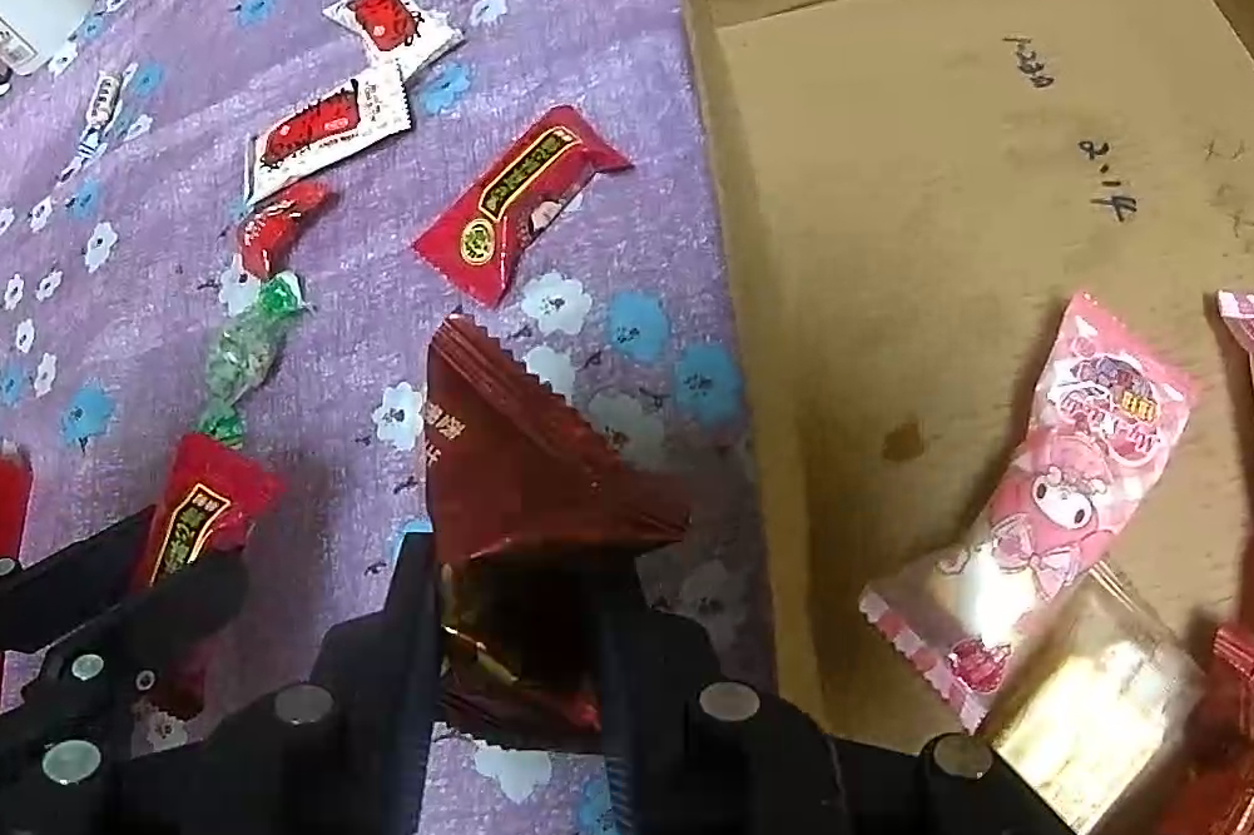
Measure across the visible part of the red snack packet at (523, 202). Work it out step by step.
Physical size ≈ 6.3 cm
Edges: (449, 279), (593, 130)
Size in pixels = sqrt((593 - 449)^2 + (279 - 130)^2) = 207 px
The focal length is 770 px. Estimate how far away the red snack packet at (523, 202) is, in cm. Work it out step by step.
Distance from the camera = focal length * physical size / size in pixels = 770 * 6.3 / 207 = 23.4 cm
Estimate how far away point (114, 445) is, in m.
0.263
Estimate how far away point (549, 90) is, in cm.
25.7
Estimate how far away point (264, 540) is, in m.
0.224
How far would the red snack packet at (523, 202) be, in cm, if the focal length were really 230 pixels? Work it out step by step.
Distance from the camera = focal length * physical size / size in pixels = 230 * 6.3 / 207 = 7.0 cm
